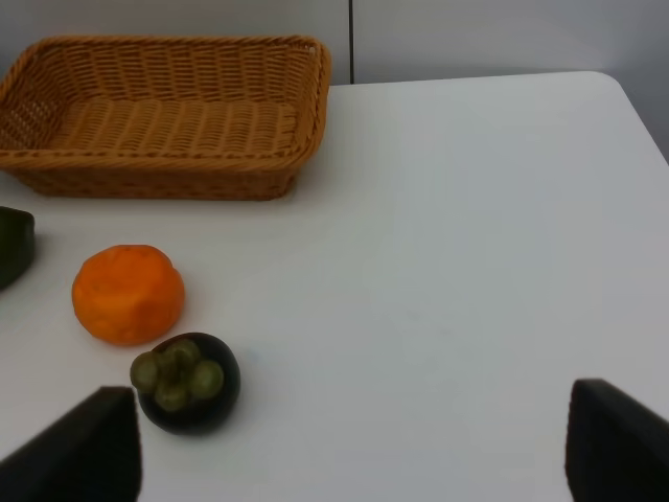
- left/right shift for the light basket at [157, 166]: left by 13.8 centimeters
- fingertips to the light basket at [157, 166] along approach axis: 37.7 centimeters
